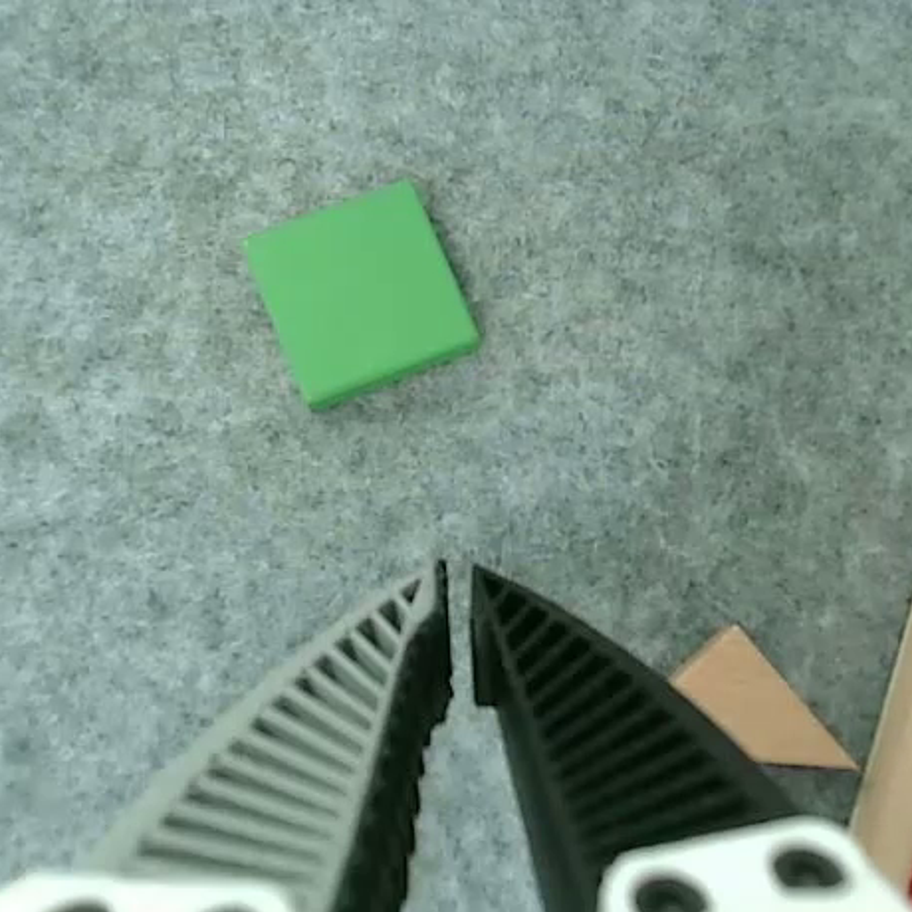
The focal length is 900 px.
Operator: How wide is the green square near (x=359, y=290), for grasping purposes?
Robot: That'd be about 36 mm.
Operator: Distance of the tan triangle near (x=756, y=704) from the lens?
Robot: It's 167 mm away.
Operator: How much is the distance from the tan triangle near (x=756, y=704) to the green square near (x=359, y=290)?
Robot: Somewhere around 108 mm.
